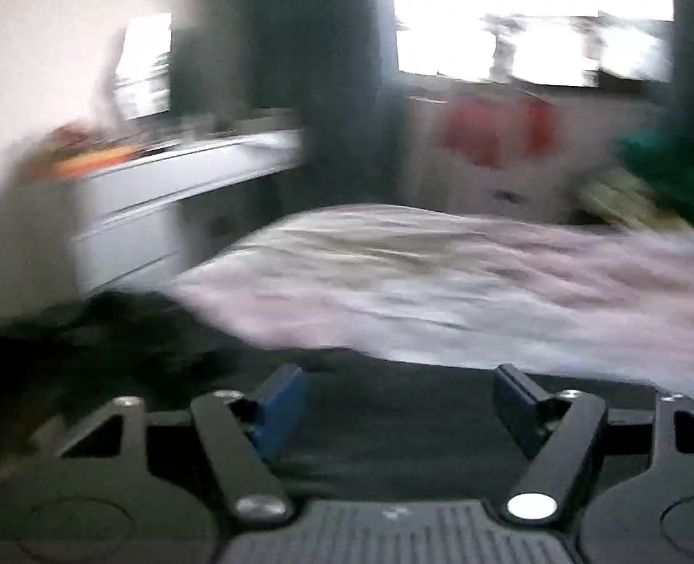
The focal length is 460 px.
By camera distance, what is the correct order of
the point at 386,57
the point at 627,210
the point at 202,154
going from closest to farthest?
the point at 627,210
the point at 202,154
the point at 386,57

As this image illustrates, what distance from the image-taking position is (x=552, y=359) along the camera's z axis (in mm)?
399

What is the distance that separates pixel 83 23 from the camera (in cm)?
139.4

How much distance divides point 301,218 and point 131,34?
4.712 feet

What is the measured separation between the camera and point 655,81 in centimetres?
143.6

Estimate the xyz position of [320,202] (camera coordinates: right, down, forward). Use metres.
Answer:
(-0.133, -0.396, 2.292)

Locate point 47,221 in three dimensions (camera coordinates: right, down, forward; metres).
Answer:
(-1.019, -0.190, 1.323)

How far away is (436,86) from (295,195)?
43.65 inches

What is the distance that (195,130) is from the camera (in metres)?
1.840

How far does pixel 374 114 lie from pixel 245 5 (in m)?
1.014

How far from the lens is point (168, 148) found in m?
1.441

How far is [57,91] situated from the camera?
4.573 ft

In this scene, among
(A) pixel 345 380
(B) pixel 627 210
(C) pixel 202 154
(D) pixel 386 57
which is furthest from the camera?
(D) pixel 386 57

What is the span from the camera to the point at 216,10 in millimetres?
1991

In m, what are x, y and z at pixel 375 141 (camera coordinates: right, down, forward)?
(0.122, -0.633, 2.023)

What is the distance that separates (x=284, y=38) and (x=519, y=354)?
7.213ft

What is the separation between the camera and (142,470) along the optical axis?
6.4 centimetres

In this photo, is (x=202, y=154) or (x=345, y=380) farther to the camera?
(x=202, y=154)

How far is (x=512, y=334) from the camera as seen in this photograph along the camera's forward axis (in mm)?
448

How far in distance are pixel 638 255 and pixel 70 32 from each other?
1.919m

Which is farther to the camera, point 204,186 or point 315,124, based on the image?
point 315,124

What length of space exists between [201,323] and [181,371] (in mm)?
71

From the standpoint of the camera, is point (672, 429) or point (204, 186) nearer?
point (672, 429)
